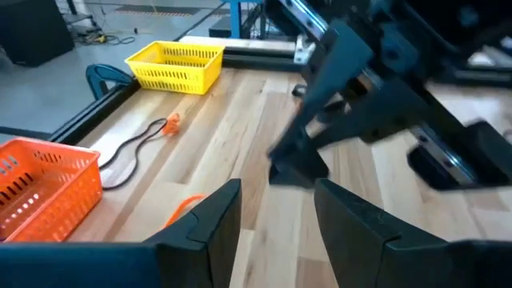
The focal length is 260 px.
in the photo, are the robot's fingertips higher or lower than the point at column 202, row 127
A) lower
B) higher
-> A
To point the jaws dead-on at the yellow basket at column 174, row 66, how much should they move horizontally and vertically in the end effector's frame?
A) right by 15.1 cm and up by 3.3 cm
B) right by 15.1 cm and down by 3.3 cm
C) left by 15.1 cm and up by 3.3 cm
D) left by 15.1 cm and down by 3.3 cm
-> C
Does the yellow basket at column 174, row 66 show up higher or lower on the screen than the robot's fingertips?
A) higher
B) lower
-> A
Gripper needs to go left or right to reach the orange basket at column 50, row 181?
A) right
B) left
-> B
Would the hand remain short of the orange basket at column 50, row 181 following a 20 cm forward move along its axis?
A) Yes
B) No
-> B
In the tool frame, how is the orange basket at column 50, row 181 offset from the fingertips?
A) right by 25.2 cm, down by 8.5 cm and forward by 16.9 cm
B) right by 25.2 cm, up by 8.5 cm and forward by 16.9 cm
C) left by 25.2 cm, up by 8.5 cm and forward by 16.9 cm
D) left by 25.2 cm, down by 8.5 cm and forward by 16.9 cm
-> D
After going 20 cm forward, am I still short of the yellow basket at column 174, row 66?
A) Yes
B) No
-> A
